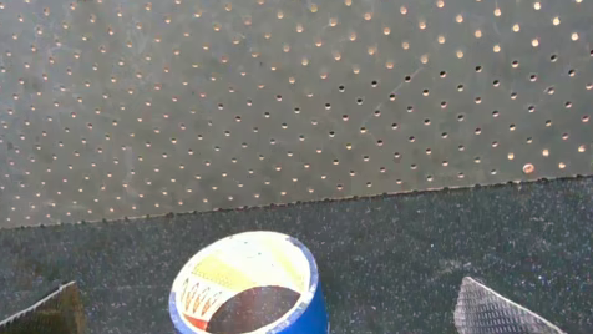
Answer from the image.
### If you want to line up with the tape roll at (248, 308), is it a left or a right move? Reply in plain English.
Horizontally, the tape roll at (248, 308) is offset from the gripper to the left.

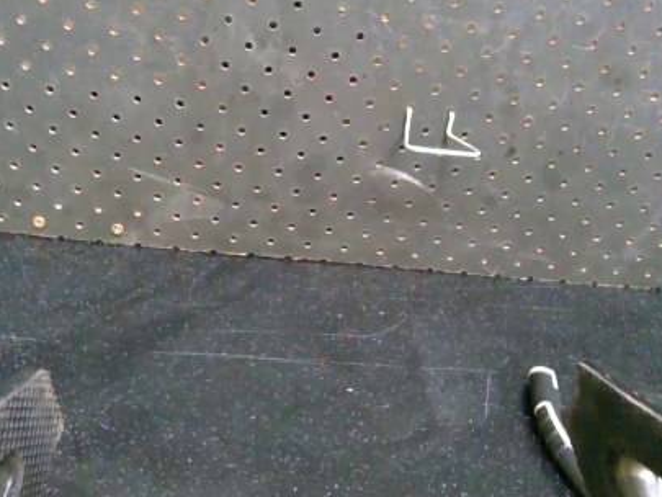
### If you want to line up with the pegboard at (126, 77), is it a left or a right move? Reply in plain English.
Horizontally, the pegboard at (126, 77) is offset from the gripper to the left.

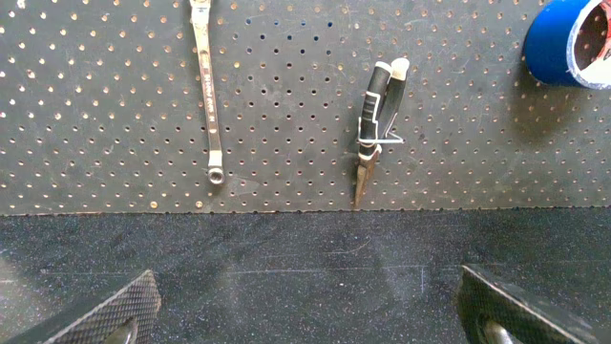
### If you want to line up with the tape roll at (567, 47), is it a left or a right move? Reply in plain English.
Horizontally, the tape roll at (567, 47) is offset from the gripper to the right.

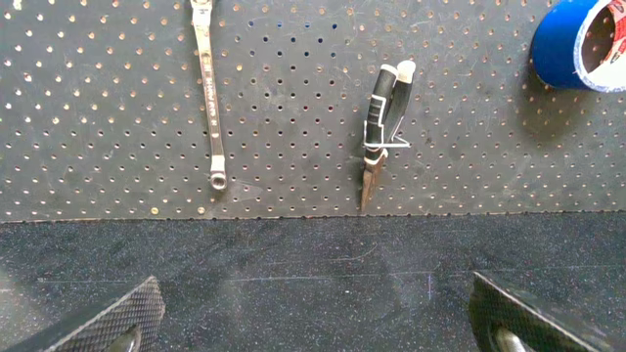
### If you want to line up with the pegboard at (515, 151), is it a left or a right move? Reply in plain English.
Horizontally, the pegboard at (515, 151) is offset from the gripper to the right.

